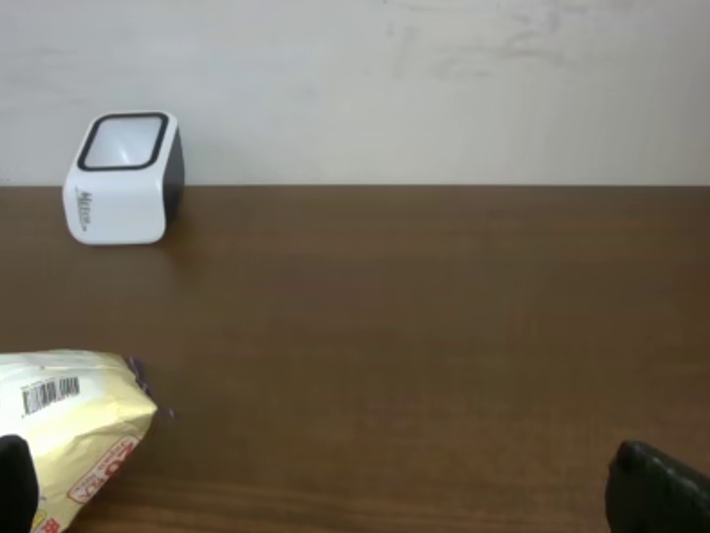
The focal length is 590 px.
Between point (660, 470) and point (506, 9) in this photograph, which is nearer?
point (660, 470)

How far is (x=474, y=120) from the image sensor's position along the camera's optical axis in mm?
574

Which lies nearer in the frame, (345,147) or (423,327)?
(423,327)

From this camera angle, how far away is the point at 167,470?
30.4 cm

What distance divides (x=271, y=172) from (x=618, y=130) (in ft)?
1.13

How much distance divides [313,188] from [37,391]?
1.306 feet

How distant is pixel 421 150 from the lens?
595 millimetres

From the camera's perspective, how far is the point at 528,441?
32.1 cm

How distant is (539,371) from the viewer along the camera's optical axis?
0.37 m

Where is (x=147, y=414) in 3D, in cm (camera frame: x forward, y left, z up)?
(25.6, 9.3, -6.6)

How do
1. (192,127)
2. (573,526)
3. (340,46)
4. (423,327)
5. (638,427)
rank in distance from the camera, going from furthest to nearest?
(192,127), (340,46), (423,327), (638,427), (573,526)

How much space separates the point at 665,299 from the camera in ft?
1.42

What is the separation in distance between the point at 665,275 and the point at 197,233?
0.39 metres

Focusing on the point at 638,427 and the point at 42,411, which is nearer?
the point at 42,411

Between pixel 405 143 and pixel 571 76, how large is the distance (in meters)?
0.16

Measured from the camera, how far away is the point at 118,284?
1.518ft

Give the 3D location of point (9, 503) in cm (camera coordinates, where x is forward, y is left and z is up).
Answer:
(8.5, 5.2, -3.6)

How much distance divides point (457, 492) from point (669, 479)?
0.23 meters

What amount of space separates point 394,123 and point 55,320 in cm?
35.7

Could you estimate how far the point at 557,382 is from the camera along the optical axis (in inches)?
14.17

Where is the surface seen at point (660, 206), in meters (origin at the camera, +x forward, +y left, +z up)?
(0.560, -0.283, 0.056)

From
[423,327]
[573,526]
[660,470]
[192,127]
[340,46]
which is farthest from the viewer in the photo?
[192,127]

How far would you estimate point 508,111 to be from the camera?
0.57 meters
